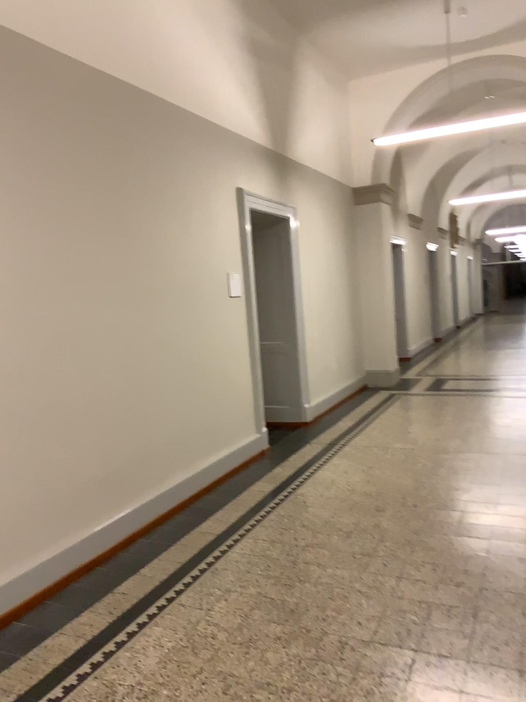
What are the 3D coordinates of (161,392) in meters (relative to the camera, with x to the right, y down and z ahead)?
(-0.73, 0.36, 4.26)

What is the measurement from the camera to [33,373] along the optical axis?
315 centimetres

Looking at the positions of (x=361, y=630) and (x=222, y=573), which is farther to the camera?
(x=222, y=573)

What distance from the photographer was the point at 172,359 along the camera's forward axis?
4.40 m

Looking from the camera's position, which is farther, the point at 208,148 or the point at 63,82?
the point at 208,148

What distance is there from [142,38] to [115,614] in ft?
12.4

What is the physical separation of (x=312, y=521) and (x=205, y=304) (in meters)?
1.98

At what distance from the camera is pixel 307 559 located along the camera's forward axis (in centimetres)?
326

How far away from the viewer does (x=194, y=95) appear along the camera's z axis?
4.84 meters

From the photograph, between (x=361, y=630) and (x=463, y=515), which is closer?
(x=361, y=630)

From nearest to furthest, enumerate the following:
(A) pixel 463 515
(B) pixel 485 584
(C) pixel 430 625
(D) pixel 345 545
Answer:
(C) pixel 430 625 → (B) pixel 485 584 → (D) pixel 345 545 → (A) pixel 463 515

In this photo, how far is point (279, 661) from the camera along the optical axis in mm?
2410

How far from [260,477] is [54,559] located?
6.43 feet

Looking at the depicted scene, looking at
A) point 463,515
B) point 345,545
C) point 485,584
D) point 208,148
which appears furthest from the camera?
point 208,148

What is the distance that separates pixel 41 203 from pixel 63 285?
472mm

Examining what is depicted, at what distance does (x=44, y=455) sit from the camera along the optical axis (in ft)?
10.5

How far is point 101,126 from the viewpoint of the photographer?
3.74 m

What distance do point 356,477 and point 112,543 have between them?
1941 mm

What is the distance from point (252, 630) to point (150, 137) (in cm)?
332

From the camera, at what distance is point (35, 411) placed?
316cm

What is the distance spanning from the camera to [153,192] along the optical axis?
4242mm

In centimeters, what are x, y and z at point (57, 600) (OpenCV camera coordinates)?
(-105, 132, 298)

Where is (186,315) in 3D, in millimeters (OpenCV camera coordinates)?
(-594, -220, 4578)
